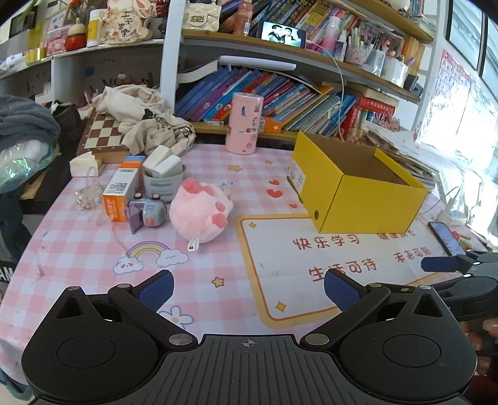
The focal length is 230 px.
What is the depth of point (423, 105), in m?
0.684
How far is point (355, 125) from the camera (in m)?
0.804
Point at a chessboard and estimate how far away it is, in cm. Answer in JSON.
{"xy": [101, 138], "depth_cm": 46.1}
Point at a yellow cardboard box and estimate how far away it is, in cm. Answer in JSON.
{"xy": [351, 189], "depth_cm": 34.9}
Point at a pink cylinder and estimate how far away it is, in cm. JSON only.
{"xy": [246, 108], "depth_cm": 55.2}
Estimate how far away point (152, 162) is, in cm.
38.1
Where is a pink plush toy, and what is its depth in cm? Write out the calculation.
Pixel: (201, 207)
Opposite edges: (189, 240), (209, 184)
Size in pixels = sqrt((209 - 189)**2 + (240 - 184)**2) = 59 px
Real size ~ 8.4 cm
Distance = focal length * real size / size in pixels = 230 * 8.4 / 59 = 32.7 cm
